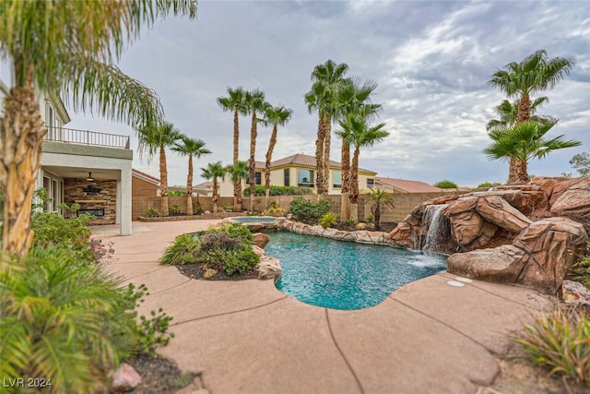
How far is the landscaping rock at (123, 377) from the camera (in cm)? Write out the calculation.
Endpoints: (109, 377), (141, 377)
Physical span ≈ 26.1 cm
Apparent span = 141 − 109 = 32 px
Focal length ≈ 250 px
Distance from the camera = focal length × physical span / apparent span = 250 × 26.1 / 32 = 203.9 cm
